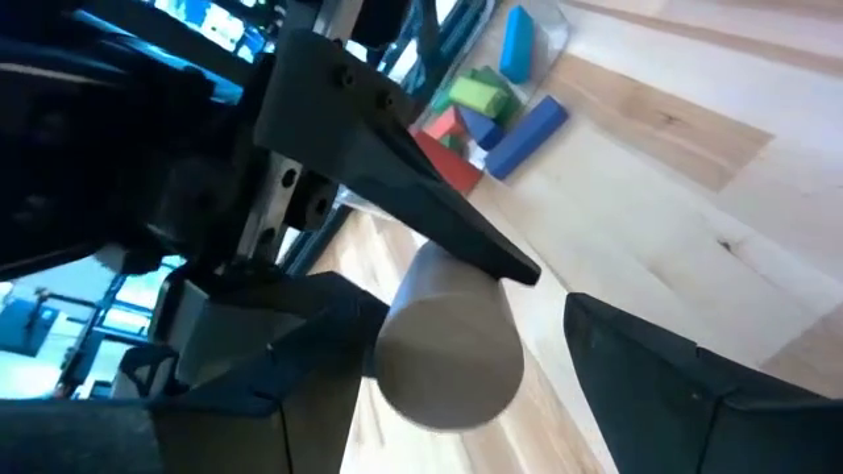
In a depth visualization where nearer surfaces are drawn brighter, which would appear brighter, the blue block @ column 545, row 117 or the plain wooden cylinder @ column 449, row 353?
Answer: the plain wooden cylinder
Suppose a depth-based mist overlay is applied to the picture. Which of the blue block @ column 545, row 117 or the plain wooden cylinder @ column 449, row 353 would be hidden more by the mist?
Answer: the blue block
